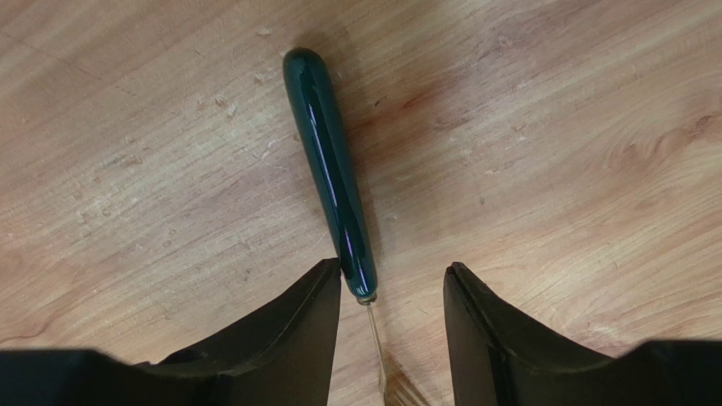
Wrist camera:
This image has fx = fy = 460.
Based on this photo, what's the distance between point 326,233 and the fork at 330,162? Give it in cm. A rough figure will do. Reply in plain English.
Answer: About 4 centimeters apart.
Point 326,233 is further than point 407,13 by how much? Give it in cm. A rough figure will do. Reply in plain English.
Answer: That's about 4 centimeters.
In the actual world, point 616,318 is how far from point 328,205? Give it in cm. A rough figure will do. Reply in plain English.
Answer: I get 13 centimeters.
